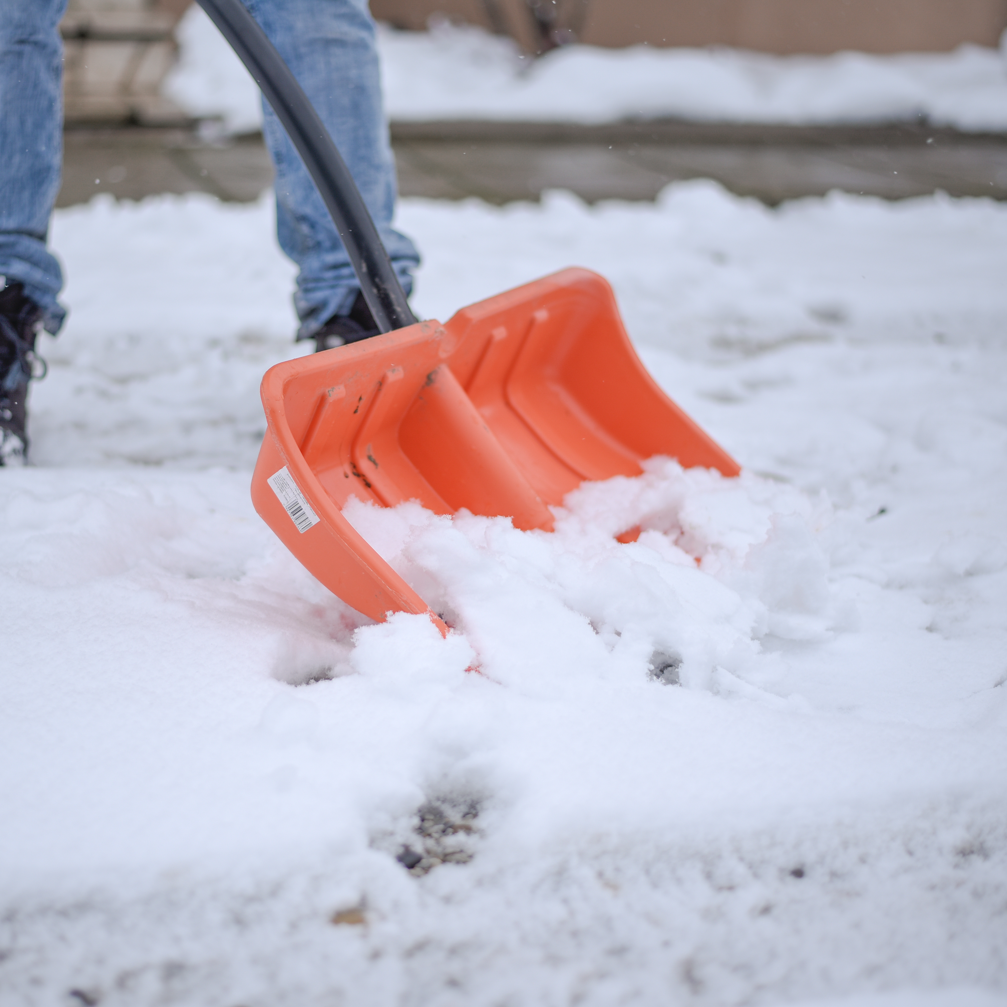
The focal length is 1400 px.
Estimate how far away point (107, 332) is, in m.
2.166
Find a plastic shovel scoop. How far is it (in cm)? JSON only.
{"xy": [459, 427], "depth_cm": 145.1}
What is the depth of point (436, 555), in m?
1.289
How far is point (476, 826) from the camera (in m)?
1.114
